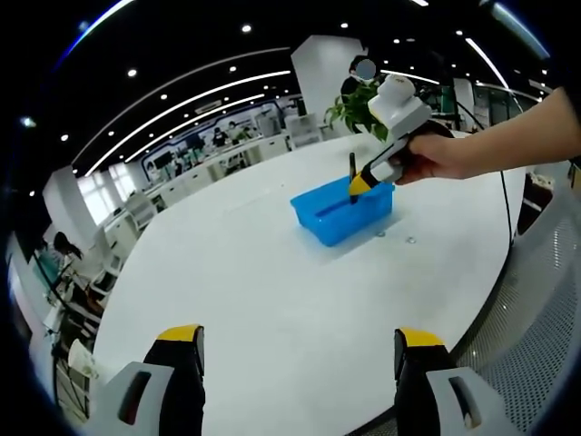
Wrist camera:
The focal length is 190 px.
Is the blue container seen at (344, 212) out past 0.5 metres from the camera?

no

Would you say the spot at (459, 293) sits under 0.38 metres away from the camera?

yes

Report the point-to-point distance between the spot at (363, 385) and the spot at (179, 324). Tell me briefly.

0.275 metres or so.

